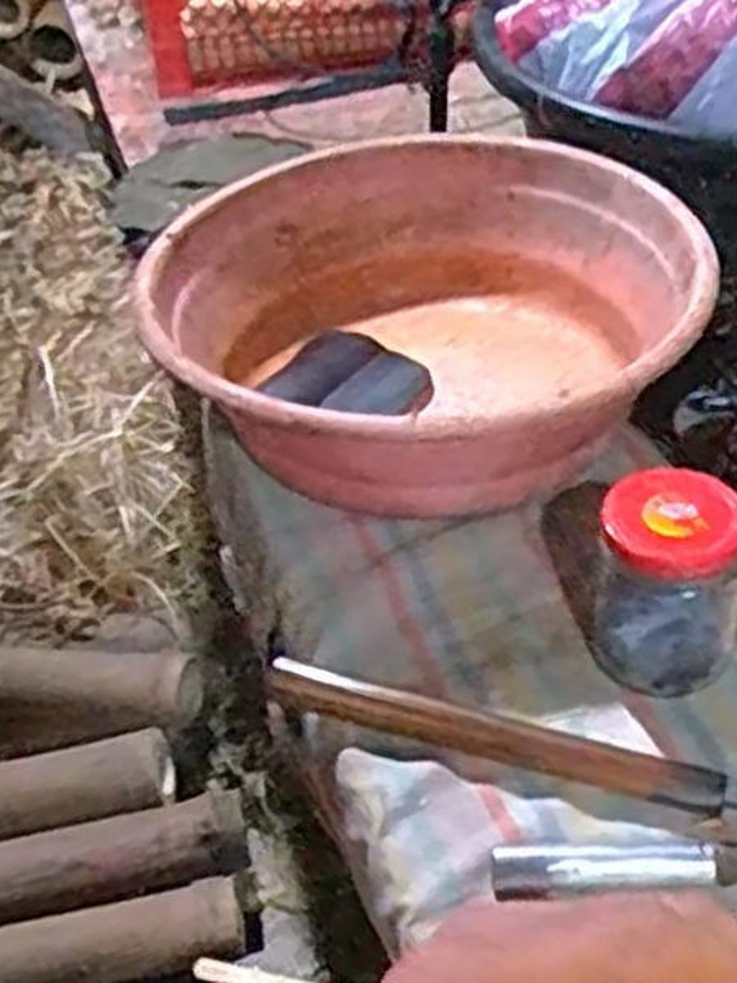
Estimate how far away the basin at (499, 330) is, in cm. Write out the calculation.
Endpoints: (133, 304), (716, 304)
Real span ~ 34.7 cm
Span in the image = 716 - 133 = 583 px
Focal length ~ 1190 px
Distance from the camera = focal length * real span / span in the image = 1190 * 34.7 / 583 = 70.8 cm
